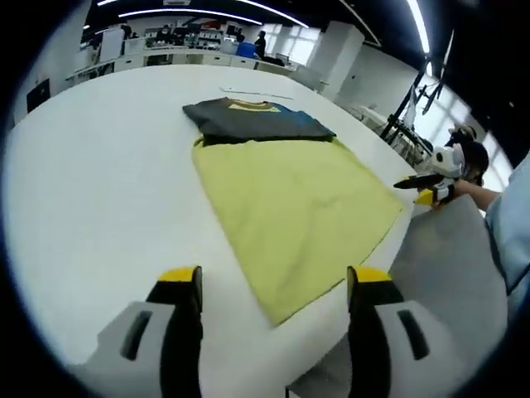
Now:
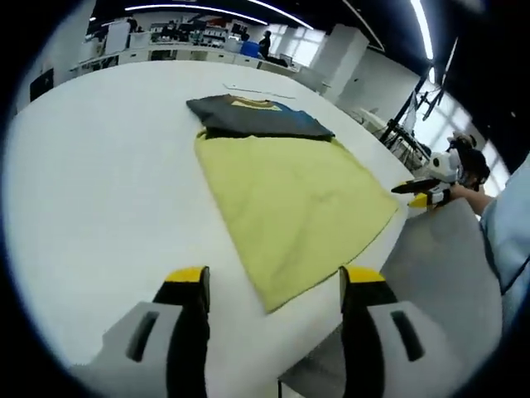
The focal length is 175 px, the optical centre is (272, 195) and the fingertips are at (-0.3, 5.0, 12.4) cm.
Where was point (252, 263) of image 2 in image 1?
[255, 275]
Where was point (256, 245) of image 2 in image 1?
[258, 255]
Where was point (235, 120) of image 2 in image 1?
[233, 125]
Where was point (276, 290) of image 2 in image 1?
[282, 303]
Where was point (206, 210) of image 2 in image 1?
[205, 221]
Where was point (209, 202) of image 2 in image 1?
[208, 214]
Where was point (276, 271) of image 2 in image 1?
[281, 284]
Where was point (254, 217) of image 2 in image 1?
[256, 227]
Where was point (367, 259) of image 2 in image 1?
[373, 263]
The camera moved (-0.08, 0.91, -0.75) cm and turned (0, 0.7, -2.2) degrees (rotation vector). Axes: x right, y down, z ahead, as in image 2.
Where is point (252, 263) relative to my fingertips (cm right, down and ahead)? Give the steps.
Same point in image 1: (255, 275)
Lens distortion: too large to triangulate
Depth by eye ≈ 14.9 cm
Right of the camera ≈ -1.8 cm
Down from the camera ≈ 6.1 cm
Offset = (right, down, depth) - fingertips = (-1.8, 6.1, 14.9) - (-0.3, 5.0, 12.4) = (-1.5, 1.1, 2.5) cm
Between the fingers? no
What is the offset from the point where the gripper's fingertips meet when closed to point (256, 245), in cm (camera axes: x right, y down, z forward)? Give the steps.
Same point in image 1: (258, 255)
Lens distortion: too large to triangulate
Depth by eye ≈ 16.2 cm
Right of the camera = (x - centre x) * depth / focal length = (256 - 272) * 16.2 / 175 = -1.5 cm
Down from the camera = (y - centre y) * depth / focal length = (245 - 195) * 16.2 / 175 = 4.6 cm
Offset = (right, down, depth) - fingertips = (-1.5, 4.6, 16.2) - (-0.3, 5.0, 12.4) = (-1.2, -0.4, 3.8) cm
Between the fingers? no
